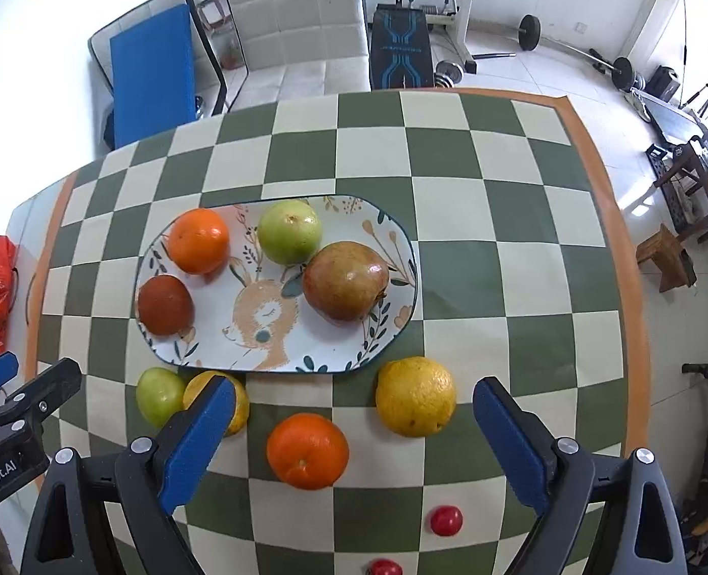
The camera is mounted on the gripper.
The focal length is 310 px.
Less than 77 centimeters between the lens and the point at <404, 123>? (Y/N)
Y
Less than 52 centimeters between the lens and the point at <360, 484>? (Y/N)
Y
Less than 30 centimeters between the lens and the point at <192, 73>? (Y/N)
N
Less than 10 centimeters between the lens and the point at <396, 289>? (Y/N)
N
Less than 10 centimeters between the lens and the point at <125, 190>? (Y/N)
N
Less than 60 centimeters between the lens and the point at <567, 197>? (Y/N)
Y
